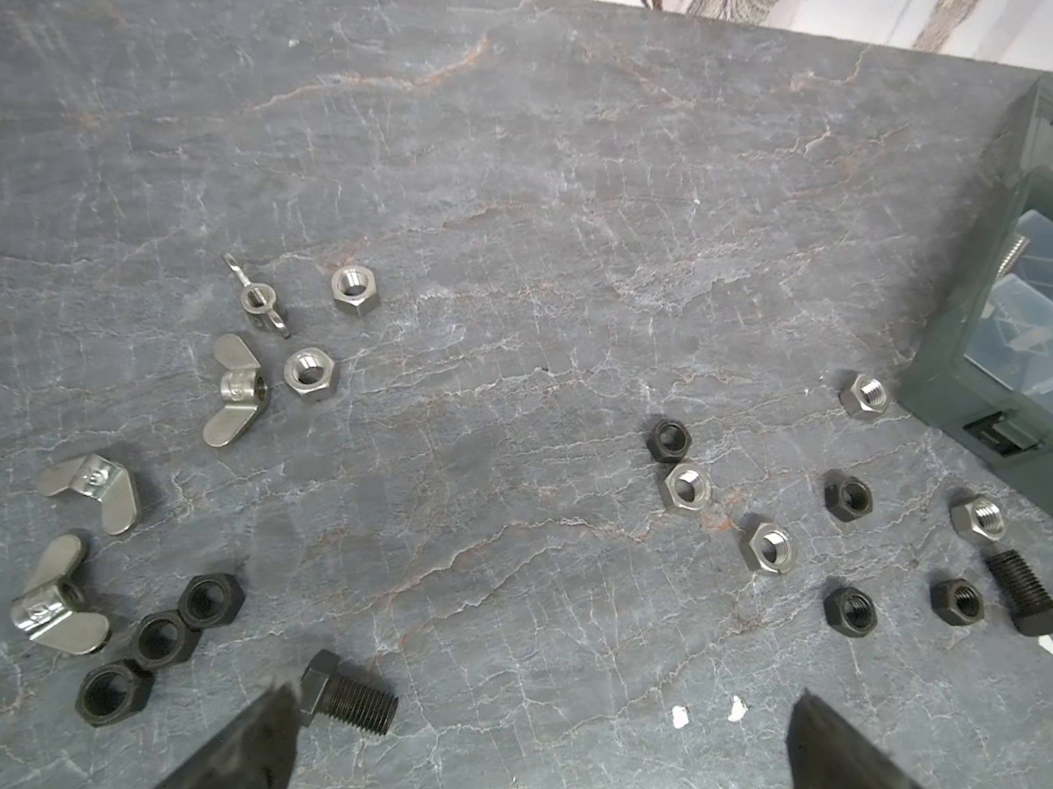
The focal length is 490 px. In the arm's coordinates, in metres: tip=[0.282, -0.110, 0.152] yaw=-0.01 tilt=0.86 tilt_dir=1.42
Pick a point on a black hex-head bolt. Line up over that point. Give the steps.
Black hex-head bolt: pixel (331, 695)
Where the gripper would land: (488, 678)
Error right in the image ≈ -0.065 m
Error up in the image ≈ -0.004 m
Image right, in the arm's axes = (cos(yaw), sin(yaw)) = (cos(-0.01), sin(-0.01)) = (1.000, -0.010)
Image up, in the arm's axes = (-sin(yaw), cos(yaw)) = (0.010, 1.000)
Move = error right × image right + error up × image up = -0.065 × (1.000, -0.010) + (-0.004) × (0.010, 1.000) = (-0.065, -0.003) m
Goal = tip + move = (0.282, -0.110) + (-0.065, -0.003) = (0.217, -0.113) m
Distance to move = √((-0.065)² + (-0.003)²) = 0.065 m
Lined up before the move (within 0.02 m)? 0.065 ≥ 0.02, so no
